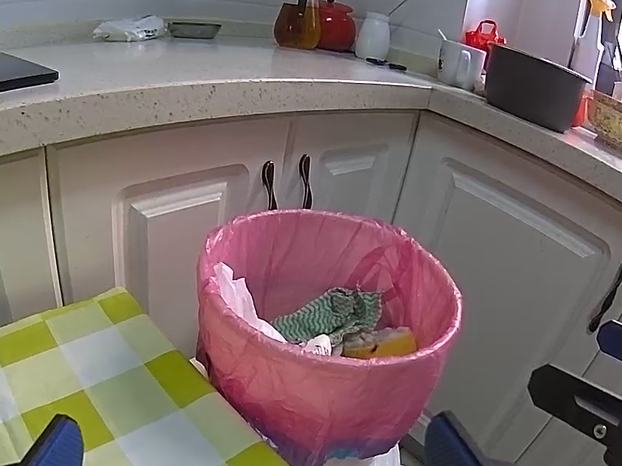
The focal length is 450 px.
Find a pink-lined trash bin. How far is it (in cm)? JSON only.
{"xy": [319, 408], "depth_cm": 31.9}
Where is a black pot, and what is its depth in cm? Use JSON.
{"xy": [533, 89], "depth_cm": 52.3}
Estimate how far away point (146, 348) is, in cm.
38.3
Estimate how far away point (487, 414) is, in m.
0.761
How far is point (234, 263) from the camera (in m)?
0.457
